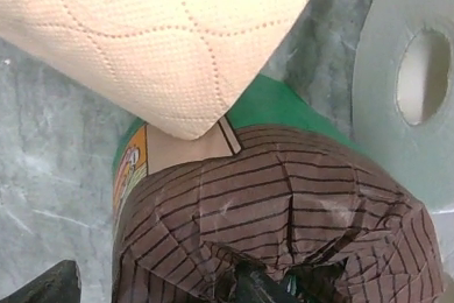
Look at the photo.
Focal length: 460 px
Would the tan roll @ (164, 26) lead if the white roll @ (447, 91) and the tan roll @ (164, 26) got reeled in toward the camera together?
yes
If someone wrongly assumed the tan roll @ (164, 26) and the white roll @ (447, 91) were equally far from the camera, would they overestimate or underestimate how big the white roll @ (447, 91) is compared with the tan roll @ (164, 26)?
underestimate
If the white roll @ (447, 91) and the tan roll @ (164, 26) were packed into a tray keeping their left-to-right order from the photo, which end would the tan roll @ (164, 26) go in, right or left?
left
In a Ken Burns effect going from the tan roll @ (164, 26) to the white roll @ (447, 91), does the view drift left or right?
right
